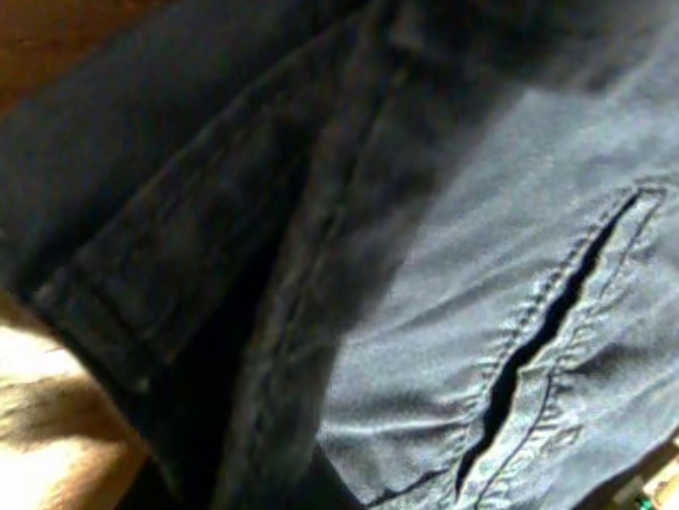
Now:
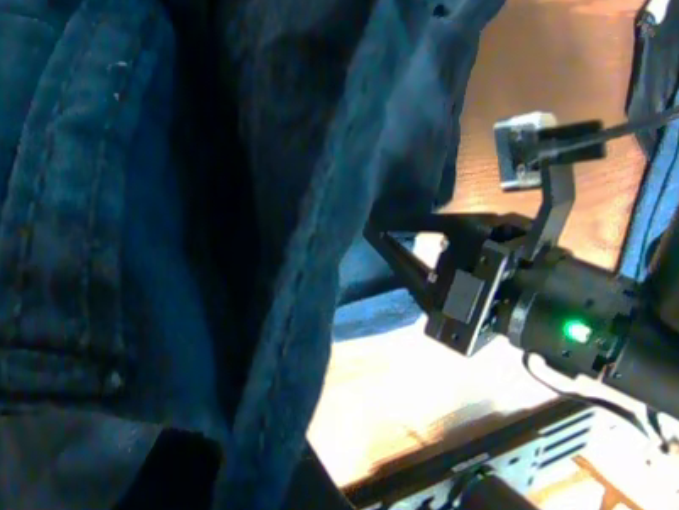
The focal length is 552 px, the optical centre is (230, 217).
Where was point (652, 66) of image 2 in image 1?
out of view
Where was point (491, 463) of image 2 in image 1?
[643, 491]
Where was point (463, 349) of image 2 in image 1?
out of view
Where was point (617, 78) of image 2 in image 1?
out of view
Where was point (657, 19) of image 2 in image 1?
out of view
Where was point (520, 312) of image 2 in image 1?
out of view
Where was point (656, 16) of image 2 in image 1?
out of view
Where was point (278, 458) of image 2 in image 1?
on the gripper
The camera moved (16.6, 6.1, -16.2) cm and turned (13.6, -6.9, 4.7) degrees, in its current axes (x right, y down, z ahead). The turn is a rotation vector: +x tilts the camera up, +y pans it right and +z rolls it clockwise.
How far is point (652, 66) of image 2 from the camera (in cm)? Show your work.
Match in image 1: out of view, so can't triangulate
Depth by eye ≈ 47.8 cm
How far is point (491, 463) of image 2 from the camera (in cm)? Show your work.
Match in image 1: (643, 491)
Lens distortion: small
With the camera's turn undone = (643, 491) rotated by (-13.6, 6.9, -4.7) degrees = (881, 678)
Shift in x = 881 − 491 = 390 px
Pixels from centre = 881 − 230 = 651 px
Depth = (focal length × move right − pixels from centre × move ahead) ÷ shift = (552 × 16.6 − 651 × (-16.2)) ÷ 390 = (9163.2 − (-10546.2)) ÷ 390 = 19709.4 ÷ 390 = 50.5 cm
